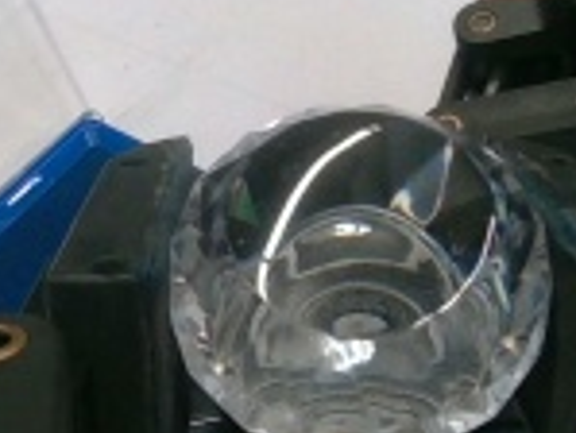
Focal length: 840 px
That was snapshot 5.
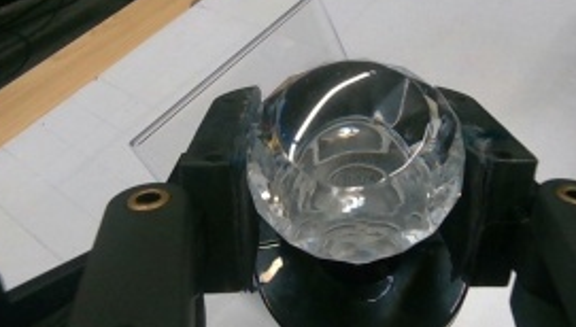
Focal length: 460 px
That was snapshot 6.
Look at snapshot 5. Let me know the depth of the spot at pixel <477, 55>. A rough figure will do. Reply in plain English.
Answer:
157 mm from the camera.
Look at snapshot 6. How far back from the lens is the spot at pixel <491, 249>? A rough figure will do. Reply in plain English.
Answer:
It's roughly 86 mm from the lens.
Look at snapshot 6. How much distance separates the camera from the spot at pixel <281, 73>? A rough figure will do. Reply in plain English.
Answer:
It's roughly 259 mm from the lens.
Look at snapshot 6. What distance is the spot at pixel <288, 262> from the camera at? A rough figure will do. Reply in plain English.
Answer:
Looks like 100 mm.
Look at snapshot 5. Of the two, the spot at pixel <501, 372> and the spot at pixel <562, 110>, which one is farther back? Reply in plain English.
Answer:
The spot at pixel <562, 110> is the farther one.
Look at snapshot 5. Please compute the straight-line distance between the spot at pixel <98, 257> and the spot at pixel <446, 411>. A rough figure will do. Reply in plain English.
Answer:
It's about 38 mm.
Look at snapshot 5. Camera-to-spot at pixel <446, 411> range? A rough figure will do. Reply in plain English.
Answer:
That's 82 mm.
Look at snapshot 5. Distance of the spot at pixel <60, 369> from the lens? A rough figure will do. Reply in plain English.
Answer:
I'd say 75 mm.
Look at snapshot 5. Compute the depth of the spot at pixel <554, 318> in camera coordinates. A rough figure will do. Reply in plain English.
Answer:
Looks like 90 mm.
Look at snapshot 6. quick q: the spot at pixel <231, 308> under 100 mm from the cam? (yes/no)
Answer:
no
